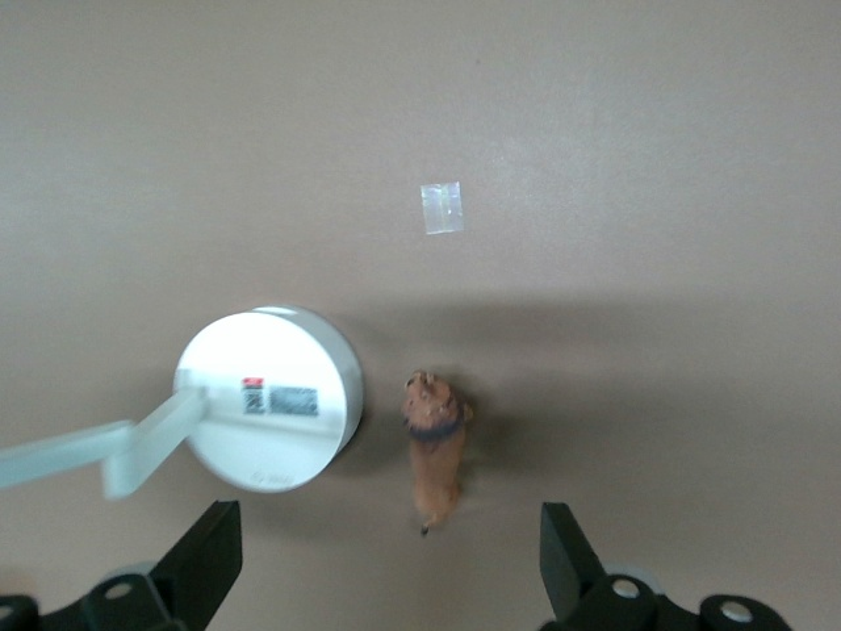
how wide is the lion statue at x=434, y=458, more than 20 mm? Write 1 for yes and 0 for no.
1
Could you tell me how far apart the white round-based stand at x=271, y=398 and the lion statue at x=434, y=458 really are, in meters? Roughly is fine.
Straight line: 0.12 m.
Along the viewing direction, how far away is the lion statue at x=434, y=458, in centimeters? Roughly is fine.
Roughly 28 cm.
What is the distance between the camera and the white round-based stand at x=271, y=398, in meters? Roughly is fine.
I'd estimate 0.33 m.
